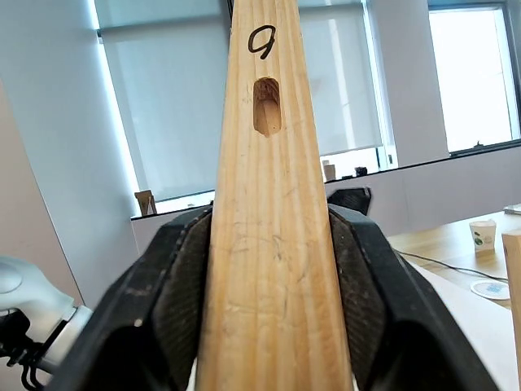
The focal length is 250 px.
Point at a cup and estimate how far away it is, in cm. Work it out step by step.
Position in the image: (483, 230)
Opposite edges: (482, 221), (486, 249)
Apparent size = sqrt((486 - 482)^2 + (249 - 221)^2) = 28 px
Actual size: about 9.1 cm
Distance from the camera = focal length * actual size / apparent size = 250 * 9.1 / 28 = 81.2 cm
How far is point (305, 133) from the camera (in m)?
0.091
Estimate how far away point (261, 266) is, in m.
0.072
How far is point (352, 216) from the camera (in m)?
0.078
